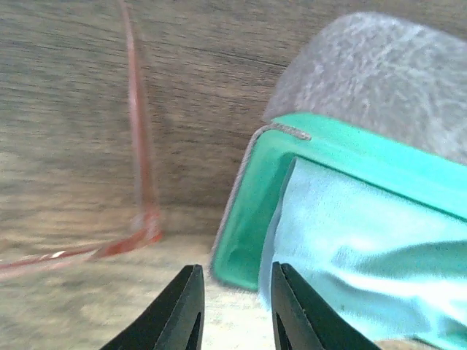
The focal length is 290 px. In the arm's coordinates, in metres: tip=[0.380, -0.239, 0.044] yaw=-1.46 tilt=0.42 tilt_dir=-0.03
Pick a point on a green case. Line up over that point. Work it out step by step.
Green case: pixel (244, 215)
Spot straight below the gripper: (235, 263)
Offset right in the picture ~ 0.004 m
Offset up in the picture ~ 0.019 m
Picture right, in the arm's axes = (cos(yaw), sin(yaw)) = (cos(-1.46), sin(-1.46)) = (0.111, -0.994)
Picture up, in the arm's axes = (-sin(yaw), cos(yaw)) = (0.994, 0.111)
Move = offset right * picture right + offset up * picture up = 0.004 * (0.111, -0.994) + 0.019 * (0.994, 0.111) = (0.019, -0.002) m
Target = tip + move = (0.380, -0.239) + (0.019, -0.002) = (0.399, -0.241) m
Length of the move = sqrt(0.019**2 + (-0.002)**2) = 0.019 m
Lined up to begin with (within 0.02 m)? 0.019 < 0.02, so yes
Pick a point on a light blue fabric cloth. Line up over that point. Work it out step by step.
Light blue fabric cloth: pixel (380, 254)
Spot straight below the gripper: (235, 263)
Offset right in the picture ~ 0.063 m
Offset up in the picture ~ 0.000 m
Picture right, in the arm's axes = (cos(yaw), sin(yaw)) = (cos(-1.46), sin(-1.46)) = (0.111, -0.994)
Picture up, in the arm's axes = (-sin(yaw), cos(yaw)) = (0.994, 0.111)
Move = offset right * picture right + offset up * picture up = 0.063 * (0.111, -0.994) + 0.000 * (0.994, 0.111) = (0.007, -0.063) m
Target = tip + move = (0.380, -0.239) + (0.007, -0.063) = (0.387, -0.302) m
Length of the move = sqrt(0.007**2 + (-0.063)**2) = 0.063 m
Lined up to begin with (within 0.02 m)? 0.063 >= 0.02, so no
